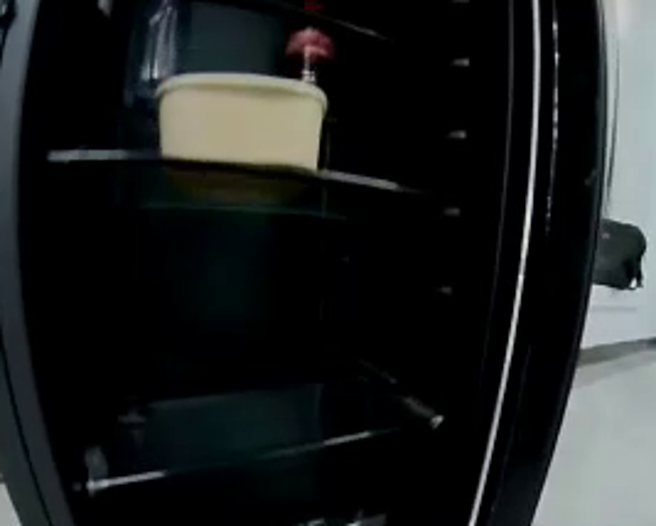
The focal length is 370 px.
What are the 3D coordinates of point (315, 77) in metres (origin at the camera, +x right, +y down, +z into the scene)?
(-0.018, -0.246, 0.495)

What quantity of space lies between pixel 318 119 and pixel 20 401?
0.785ft

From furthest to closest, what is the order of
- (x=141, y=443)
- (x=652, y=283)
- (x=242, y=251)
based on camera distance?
(x=652, y=283) > (x=242, y=251) > (x=141, y=443)

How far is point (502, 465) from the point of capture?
268mm

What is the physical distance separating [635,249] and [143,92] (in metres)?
1.975

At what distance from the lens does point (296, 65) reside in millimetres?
493

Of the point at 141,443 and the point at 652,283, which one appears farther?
the point at 652,283

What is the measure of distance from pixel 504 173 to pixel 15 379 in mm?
353

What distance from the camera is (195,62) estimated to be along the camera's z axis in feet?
1.528

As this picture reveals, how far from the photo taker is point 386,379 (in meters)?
0.414

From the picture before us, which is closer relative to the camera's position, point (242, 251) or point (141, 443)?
point (141, 443)

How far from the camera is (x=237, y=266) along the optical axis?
1.598 feet

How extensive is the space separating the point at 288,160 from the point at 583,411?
1224 mm

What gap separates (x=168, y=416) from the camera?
31.4 centimetres

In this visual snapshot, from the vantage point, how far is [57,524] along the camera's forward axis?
0.160 meters

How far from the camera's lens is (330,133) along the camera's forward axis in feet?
1.733

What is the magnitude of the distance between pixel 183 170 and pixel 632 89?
8.757 ft

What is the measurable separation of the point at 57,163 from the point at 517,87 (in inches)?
12.58

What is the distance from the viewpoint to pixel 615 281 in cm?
148.6

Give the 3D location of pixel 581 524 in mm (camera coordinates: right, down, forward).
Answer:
(462, 444, 462)

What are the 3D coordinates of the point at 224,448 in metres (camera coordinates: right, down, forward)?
(-0.086, 0.144, 0.266)

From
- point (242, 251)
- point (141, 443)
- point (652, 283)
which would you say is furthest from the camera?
point (652, 283)
